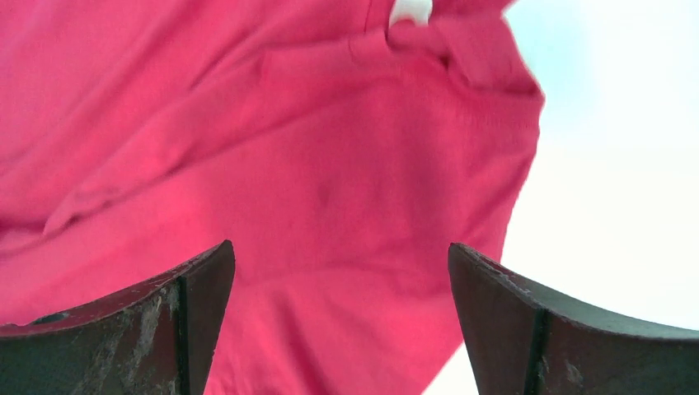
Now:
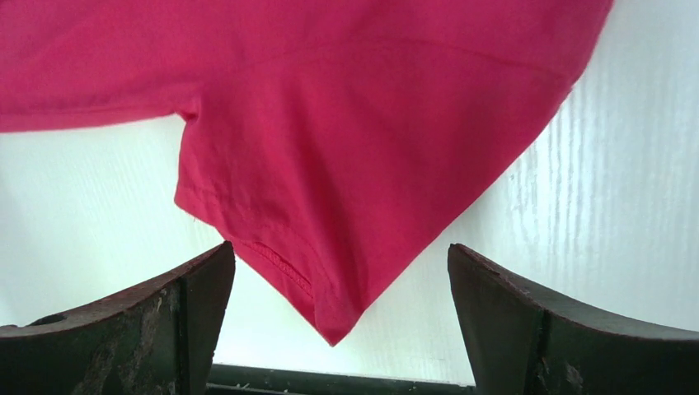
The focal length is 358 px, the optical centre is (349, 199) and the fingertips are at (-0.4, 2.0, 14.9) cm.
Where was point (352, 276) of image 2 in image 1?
out of view
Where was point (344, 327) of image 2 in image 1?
out of view
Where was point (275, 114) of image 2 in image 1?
[269, 320]
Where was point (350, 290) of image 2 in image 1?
out of view
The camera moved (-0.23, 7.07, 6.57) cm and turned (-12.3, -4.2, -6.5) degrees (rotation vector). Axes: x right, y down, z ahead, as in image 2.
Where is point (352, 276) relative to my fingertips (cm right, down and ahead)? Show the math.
Match in image 1: out of view, so can't triangulate
Estimated depth ≈ 21.4 cm
Right of the camera = (x - centre x) × depth / focal length = (352 - 349) × 21.4 / 358 = 0.2 cm
Down from the camera = (y - centre y) × depth / focal length = (276 - 199) × 21.4 / 358 = 4.6 cm
From the fingertips = (right, down, depth) - fingertips = (0.2, 4.6, 21.4) - (-0.4, 2.0, 14.9) = (0.6, 2.6, 6.5) cm
Between the fingers? no
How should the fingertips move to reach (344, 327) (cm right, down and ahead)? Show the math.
Match in image 1: out of view, so can't triangulate
Estimated depth ≈ 21.9 cm
Right of the camera = (x - centre x) × depth / focal length = (344 - 349) × 21.9 / 358 = -0.3 cm
Down from the camera = (y - centre y) × depth / focal length = (327 - 199) × 21.9 / 358 = 7.8 cm
From the fingertips = (right, down, depth) - fingertips = (-0.3, 7.8, 21.9) - (-0.4, 2.0, 14.9) = (0.1, 5.8, 7.0) cm
Between the fingers? no
